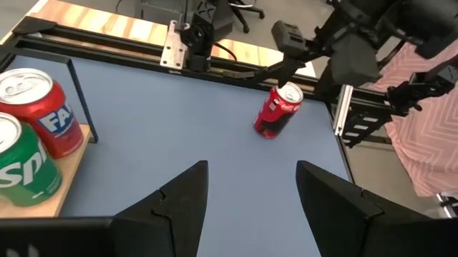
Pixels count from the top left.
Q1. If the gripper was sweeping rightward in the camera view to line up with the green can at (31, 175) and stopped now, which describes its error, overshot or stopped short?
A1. Overshot

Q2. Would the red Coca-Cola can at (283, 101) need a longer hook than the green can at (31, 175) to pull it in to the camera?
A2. Yes

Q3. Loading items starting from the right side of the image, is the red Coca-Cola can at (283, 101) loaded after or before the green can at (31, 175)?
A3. Before

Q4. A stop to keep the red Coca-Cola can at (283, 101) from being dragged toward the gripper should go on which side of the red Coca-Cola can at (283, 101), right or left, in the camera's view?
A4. Left

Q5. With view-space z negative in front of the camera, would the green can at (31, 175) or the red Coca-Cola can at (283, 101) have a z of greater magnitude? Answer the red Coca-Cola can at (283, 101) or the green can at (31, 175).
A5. The red Coca-Cola can

